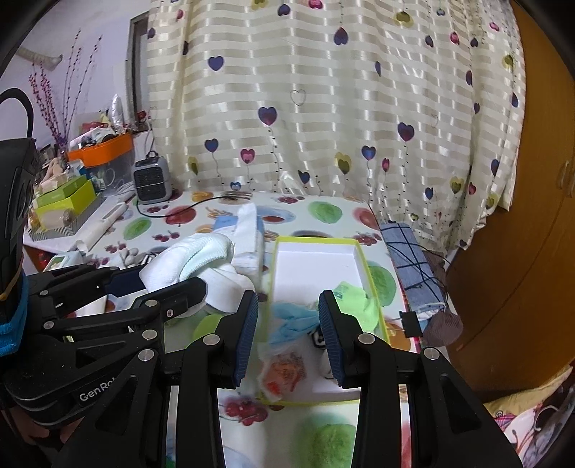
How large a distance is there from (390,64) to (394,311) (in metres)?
0.69

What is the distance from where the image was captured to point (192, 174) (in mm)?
701

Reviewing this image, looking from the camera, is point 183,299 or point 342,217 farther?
point 342,217

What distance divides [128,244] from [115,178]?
462mm

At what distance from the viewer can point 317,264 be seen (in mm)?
389

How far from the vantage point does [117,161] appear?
63.7 centimetres

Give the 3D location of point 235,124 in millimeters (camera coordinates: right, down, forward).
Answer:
(-159, -364, 609)

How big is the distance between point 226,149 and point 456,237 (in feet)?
3.19

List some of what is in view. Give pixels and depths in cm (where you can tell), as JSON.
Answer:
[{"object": "printed packet", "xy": [284, 370], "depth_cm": 20.7}, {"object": "striped sock", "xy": [318, 337]}, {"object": "green sock", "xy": [355, 302], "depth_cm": 30.4}, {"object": "checked blue cloth", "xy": [409, 263], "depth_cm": 63.9}, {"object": "light blue cloth", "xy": [291, 317], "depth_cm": 22.1}]

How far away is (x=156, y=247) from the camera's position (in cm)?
41.4

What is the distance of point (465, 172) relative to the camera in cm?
61.2

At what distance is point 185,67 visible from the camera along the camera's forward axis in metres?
0.47

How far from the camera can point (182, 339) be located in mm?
260

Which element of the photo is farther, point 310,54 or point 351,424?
point 310,54

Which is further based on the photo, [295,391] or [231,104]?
[231,104]

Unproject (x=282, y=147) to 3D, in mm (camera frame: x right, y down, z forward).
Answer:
(-11, -304, 673)

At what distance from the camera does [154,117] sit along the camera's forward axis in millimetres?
524

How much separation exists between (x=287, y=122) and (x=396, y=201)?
0.48m
